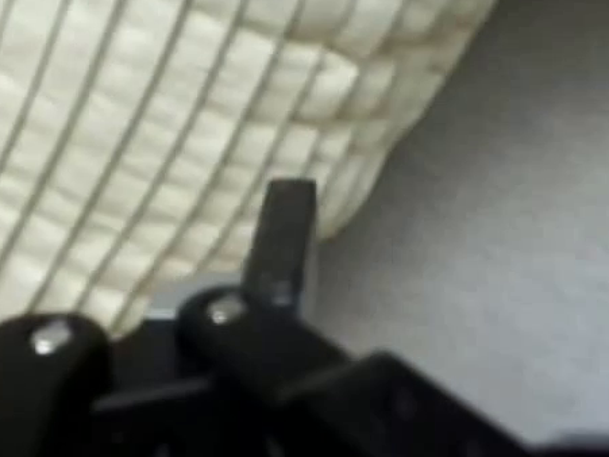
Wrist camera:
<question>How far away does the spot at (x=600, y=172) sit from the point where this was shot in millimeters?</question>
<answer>397 mm.</answer>
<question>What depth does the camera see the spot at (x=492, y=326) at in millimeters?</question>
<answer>442 mm.</answer>
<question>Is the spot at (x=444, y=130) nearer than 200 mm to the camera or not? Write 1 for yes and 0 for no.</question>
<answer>0</answer>
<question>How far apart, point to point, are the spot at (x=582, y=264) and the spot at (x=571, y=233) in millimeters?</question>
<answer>15 mm.</answer>
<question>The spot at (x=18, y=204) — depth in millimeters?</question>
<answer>305 mm.</answer>
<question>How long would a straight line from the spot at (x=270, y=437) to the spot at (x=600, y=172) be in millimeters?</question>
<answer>325 mm.</answer>
